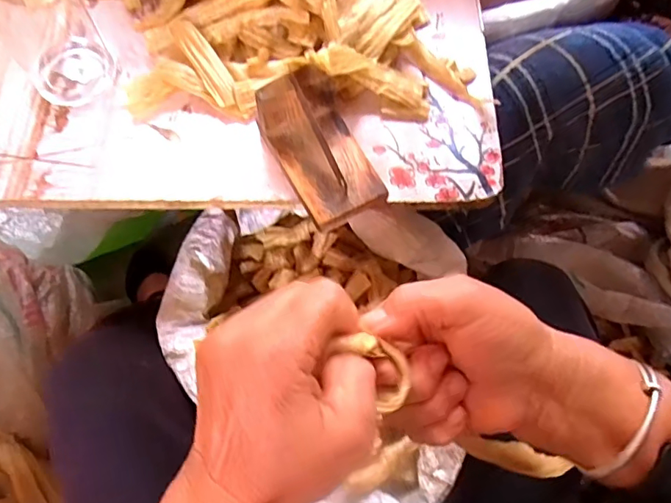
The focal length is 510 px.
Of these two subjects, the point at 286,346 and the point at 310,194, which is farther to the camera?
the point at 310,194

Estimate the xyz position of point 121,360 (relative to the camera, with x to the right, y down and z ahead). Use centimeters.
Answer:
(-18.3, 9.4, 43.2)

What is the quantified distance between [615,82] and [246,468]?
0.51 m

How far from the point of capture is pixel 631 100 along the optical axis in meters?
0.53

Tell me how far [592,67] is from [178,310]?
45.8cm

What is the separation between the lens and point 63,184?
0.40 m

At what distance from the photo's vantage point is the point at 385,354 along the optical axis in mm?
241

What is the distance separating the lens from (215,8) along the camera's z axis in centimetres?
44.5

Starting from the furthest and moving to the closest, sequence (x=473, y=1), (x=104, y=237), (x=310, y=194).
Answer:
(x=104, y=237)
(x=473, y=1)
(x=310, y=194)

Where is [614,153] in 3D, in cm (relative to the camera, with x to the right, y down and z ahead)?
(32.6, -11.5, 59.7)

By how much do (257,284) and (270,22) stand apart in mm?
243

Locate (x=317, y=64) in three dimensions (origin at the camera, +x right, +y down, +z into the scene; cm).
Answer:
(-1.4, -13.7, 37.4)

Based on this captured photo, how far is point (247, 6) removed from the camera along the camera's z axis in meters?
0.43

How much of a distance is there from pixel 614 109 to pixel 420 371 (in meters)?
0.43

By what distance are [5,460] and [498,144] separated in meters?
0.66

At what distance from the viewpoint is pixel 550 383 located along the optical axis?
0.795 ft

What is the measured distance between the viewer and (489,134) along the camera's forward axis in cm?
42.7

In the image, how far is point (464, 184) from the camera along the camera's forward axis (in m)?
0.41

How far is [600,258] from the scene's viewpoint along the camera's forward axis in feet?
2.37

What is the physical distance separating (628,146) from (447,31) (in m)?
0.28

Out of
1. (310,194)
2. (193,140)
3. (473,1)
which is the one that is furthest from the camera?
(473,1)

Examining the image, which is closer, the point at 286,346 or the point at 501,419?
the point at 286,346

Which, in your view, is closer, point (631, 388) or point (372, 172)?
point (631, 388)
